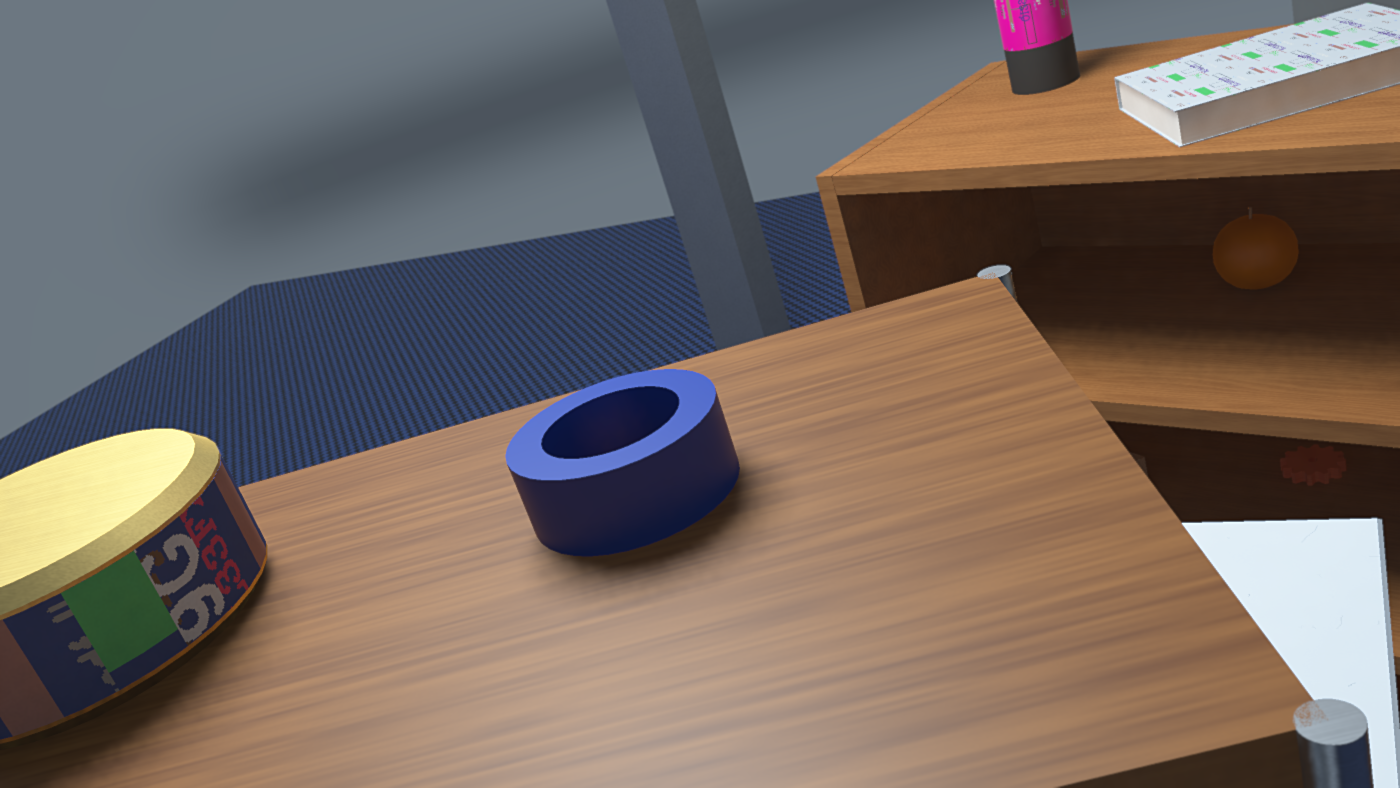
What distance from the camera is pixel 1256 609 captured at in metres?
0.547

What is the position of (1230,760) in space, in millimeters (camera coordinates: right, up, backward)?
(71, -49, -165)

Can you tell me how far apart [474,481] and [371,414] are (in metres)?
3.746

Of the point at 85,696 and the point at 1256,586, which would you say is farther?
the point at 1256,586

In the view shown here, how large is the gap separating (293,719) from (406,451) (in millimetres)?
116

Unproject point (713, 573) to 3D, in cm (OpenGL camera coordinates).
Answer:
(0.3, -3.5, -24.0)

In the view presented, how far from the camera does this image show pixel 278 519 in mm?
327

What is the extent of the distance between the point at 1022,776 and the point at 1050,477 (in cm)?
7.8

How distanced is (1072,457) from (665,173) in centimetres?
261.4

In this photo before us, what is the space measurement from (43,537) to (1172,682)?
22.6 cm

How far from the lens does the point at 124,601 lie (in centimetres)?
25.6

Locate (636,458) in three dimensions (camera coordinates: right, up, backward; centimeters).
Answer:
(-1.3, -1.3, -25.1)

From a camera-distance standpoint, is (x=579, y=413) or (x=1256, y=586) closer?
(x=579, y=413)

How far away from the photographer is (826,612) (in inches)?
8.56

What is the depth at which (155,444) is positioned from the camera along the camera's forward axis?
0.981 ft

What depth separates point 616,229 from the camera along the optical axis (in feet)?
16.580

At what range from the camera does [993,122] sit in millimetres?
1046

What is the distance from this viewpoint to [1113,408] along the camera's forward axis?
38.41 inches

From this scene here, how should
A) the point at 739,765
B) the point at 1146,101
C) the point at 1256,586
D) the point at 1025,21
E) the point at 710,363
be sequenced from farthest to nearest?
the point at 1025,21 → the point at 1146,101 → the point at 1256,586 → the point at 710,363 → the point at 739,765

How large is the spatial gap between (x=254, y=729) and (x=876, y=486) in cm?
13.1

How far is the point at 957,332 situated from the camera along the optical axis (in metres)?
0.306

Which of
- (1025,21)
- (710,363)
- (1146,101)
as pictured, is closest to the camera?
(710,363)
